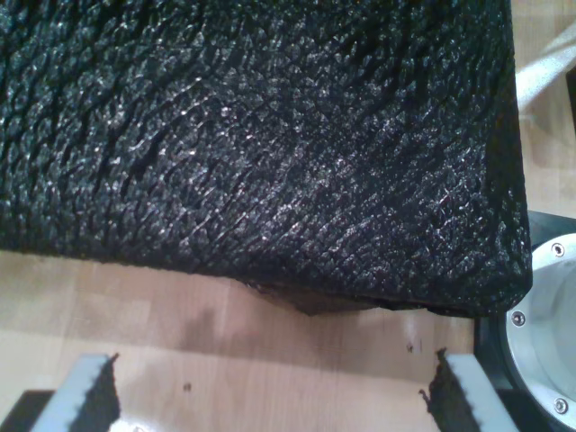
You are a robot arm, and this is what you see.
Operator: Distance, the wooden tabletop seen at x=226, y=352 to the spot at x=128, y=103? Give it in centimetres.
Robot: About 14.7 centimeters
Operator: How far away does the wooden tabletop seen at x=226, y=352 sit from the point where this was shot? Give it in centimetres.
Robot: About 30.9 centimeters
Operator: How far back from the lens is the spot at x=253, y=319? Give it in centimetres.
Robot: About 31.6 centimeters
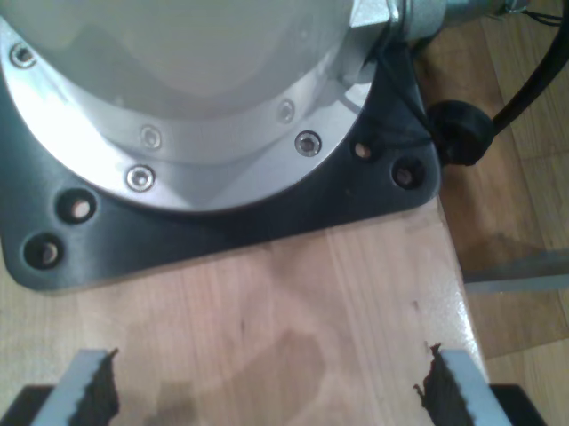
Operator: Distance, the spot at x=228, y=28 to the black base plate seen at x=223, y=217? Give it in centimetres.
Robot: About 9.8 centimeters
Operator: How far away does the spot at x=228, y=28 sit from the point where this was shot? Give it in centimetres.
Robot: About 7.3 centimeters
Operator: How far back from the lens is the black base plate seen at x=223, y=217? Give it in centimetres.
Robot: About 16.7 centimeters
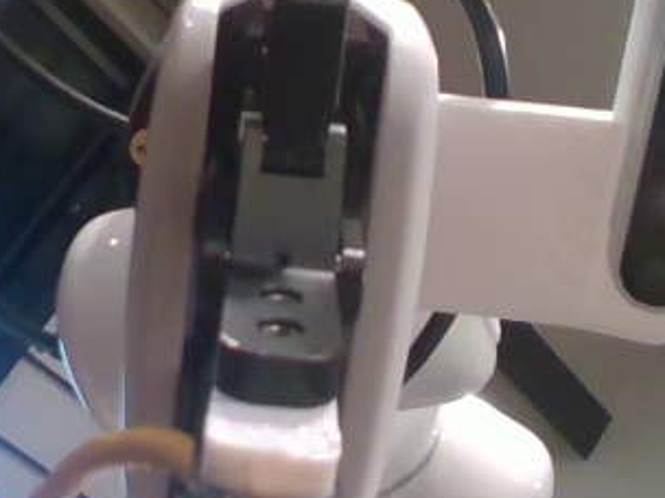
Operator: Distance, the spot at x=550, y=7 to the spot at x=661, y=400? Give it in centimetres.
Robot: About 116.9 centimeters
Operator: How far away does the spot at x=40, y=197 sit from the point where this was shot? Give it in centimetres.
Robot: About 309.7 centimeters
Operator: How far back from the lens is the spot at x=661, y=400? Give it in centimetres.
Robot: About 333.1 centimeters
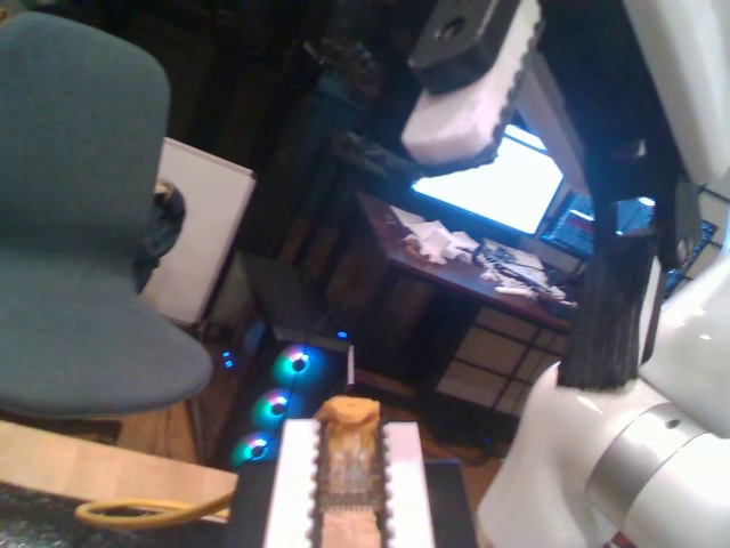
Operator: Distance, the spot at x=238, y=152 to the spot at x=338, y=195? Give it in centimetres.
Robot: About 47.0 centimeters
Operator: How far away does the spot at x=418, y=378 sit from the point where this was shot? Give it in centimetres.
Robot: About 285.0 centimeters
Operator: How far back from the lens is the spot at x=238, y=152? Give it in centimetres.
Robot: About 249.2 centimeters
